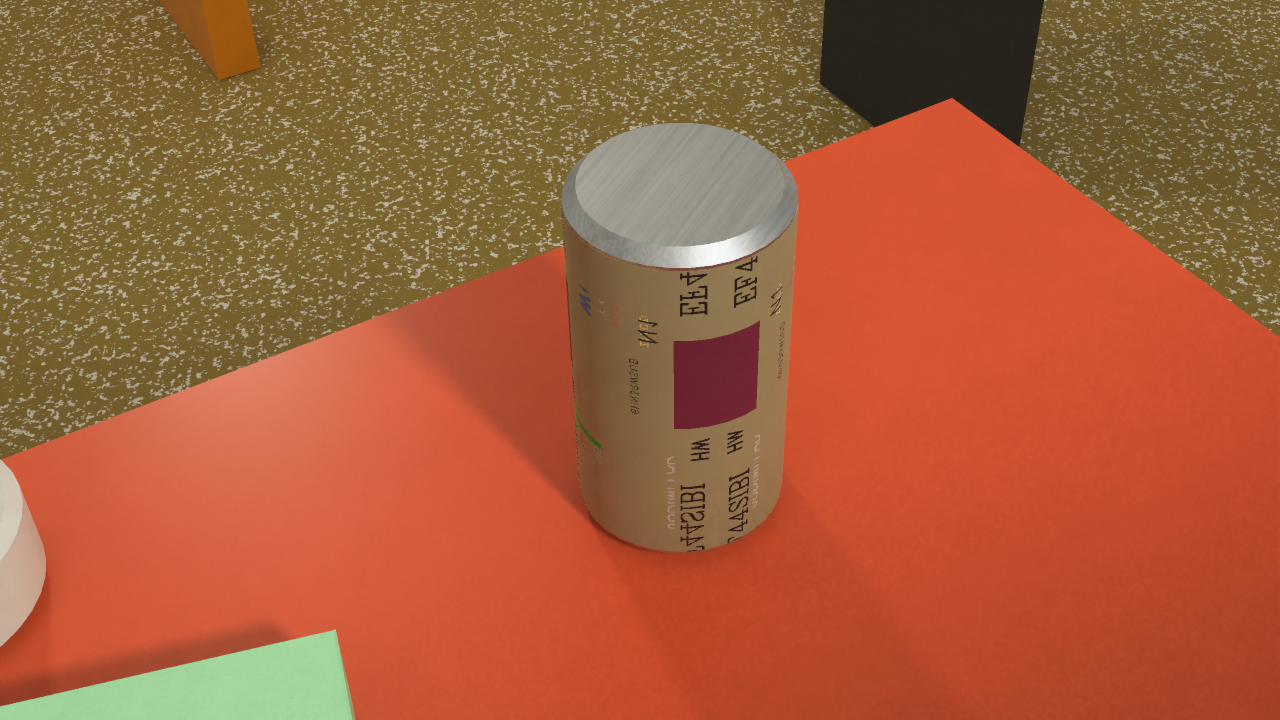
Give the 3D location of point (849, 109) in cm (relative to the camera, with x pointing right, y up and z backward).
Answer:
(27.1, 32.3, -210.7)

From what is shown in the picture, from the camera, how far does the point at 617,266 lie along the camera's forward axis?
17.17 inches

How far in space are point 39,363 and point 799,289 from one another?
1365 millimetres

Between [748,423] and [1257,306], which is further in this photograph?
[1257,306]

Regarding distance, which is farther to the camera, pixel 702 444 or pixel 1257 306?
pixel 1257 306

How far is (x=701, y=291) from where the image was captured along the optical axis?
43.6cm

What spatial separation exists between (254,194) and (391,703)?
160.2 cm

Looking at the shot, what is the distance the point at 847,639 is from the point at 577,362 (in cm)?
11.5

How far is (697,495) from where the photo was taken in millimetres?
490

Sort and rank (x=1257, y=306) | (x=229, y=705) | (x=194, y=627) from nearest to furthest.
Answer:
(x=229, y=705) → (x=194, y=627) → (x=1257, y=306)

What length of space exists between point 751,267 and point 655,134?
0.187 feet

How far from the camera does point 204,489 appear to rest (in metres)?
0.537

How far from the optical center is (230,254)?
6.257ft

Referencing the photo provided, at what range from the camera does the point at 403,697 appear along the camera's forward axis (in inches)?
18.64

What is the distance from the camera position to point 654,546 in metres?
0.506

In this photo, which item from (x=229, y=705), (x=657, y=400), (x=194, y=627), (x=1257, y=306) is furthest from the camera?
(x=1257, y=306)

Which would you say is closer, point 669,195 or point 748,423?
point 669,195

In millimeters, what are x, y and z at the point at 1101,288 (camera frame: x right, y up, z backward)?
(171, 26, -604)

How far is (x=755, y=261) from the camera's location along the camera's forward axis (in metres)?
0.437

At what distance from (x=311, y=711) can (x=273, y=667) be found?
0.019m

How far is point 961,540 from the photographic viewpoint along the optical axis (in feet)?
1.687

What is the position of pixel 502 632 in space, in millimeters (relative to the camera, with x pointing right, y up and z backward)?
(-41, -82, -490)

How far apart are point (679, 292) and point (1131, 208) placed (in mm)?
1619
